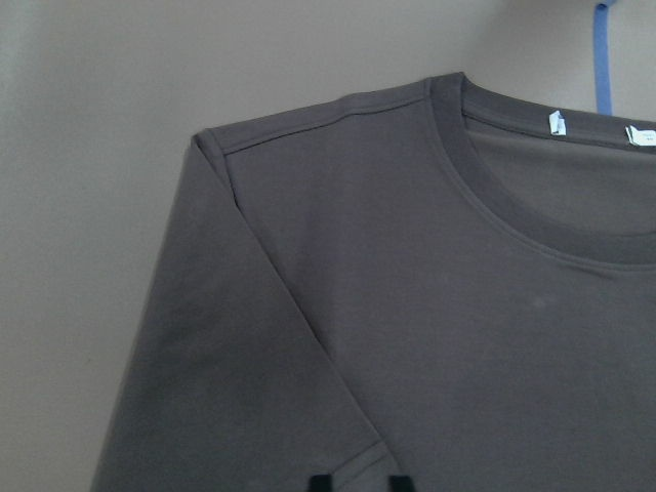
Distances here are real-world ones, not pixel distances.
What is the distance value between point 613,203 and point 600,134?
4.7 cm

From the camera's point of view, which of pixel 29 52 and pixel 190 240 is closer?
pixel 190 240

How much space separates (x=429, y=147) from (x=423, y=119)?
0.019 m

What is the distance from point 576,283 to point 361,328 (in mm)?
120

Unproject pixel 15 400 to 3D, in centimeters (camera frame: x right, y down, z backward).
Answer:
(-14.4, 7.0, -21.8)

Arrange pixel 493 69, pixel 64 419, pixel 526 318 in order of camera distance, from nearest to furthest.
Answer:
pixel 64 419 → pixel 526 318 → pixel 493 69

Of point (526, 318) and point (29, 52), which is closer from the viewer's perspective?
point (526, 318)

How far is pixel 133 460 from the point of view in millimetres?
213

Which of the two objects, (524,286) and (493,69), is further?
(493,69)

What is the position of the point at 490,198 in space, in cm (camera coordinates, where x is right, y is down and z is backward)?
(9.1, -2.8, -26.8)

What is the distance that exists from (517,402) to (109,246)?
220 millimetres

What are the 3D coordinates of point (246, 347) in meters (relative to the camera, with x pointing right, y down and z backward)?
(-0.040, 0.048, -0.233)

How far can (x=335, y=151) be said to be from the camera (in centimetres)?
27.4

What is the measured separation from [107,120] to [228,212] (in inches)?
3.52

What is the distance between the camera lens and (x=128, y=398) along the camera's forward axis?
222 mm

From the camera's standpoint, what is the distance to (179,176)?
26.1 centimetres

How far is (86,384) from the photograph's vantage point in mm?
223

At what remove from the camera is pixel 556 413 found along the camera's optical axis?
234 mm

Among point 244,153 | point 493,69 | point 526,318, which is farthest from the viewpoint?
point 493,69

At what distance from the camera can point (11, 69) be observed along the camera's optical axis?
0.899ft

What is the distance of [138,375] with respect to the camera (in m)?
0.226

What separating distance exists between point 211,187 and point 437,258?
0.420ft

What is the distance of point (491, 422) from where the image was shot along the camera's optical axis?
23.0 centimetres
